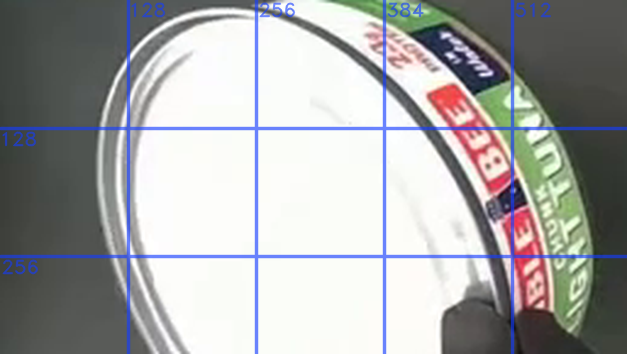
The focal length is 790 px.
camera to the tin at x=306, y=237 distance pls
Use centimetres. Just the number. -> 12.0
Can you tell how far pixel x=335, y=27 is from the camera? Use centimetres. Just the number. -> 10.8
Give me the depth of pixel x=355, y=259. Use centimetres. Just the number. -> 11.5
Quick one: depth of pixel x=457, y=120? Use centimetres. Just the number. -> 10.3
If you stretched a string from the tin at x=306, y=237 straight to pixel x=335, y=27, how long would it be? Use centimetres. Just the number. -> 3.1
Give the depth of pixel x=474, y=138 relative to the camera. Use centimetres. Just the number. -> 10.3
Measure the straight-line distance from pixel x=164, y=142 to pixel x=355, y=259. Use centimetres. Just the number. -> 3.7
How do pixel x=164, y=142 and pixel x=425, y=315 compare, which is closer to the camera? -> pixel x=425, y=315
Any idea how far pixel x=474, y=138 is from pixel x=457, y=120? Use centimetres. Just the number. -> 0.3
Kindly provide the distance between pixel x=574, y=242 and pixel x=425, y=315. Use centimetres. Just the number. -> 2.4
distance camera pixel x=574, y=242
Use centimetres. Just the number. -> 11.2
